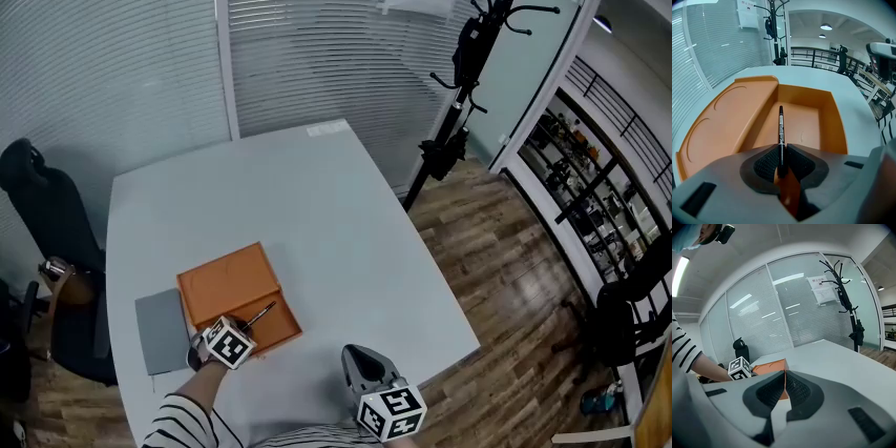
(1) What's the as-the-crow-flies distance from the box at [805, 127] to the surface at [781, 67]? Reply in plain English.
Solution: They're about 51.4 centimetres apart.
(2) how far apart the black pen at [781, 124] and the surface at [766, 104]
Reply in plain English.
Solution: 5.0 centimetres or so.
(3) Depth of the black pen at [781, 124] from the viewer? Reply in plain English.
Solution: It's roughly 13.1 centimetres from the lens.
(4) depth from camera for the box at [805, 127]
Reply in plain English.
Solution: About 13.7 centimetres from the camera.
(5) Could you estimate how far the surface at [761, 84] is from the camera? Reply in plain English.
Solution: I'd say 13.4 centimetres.
(6) Let me know the depth of the surface at [796, 126]. Reply in plain English.
Solution: 13.9 centimetres, roughly.
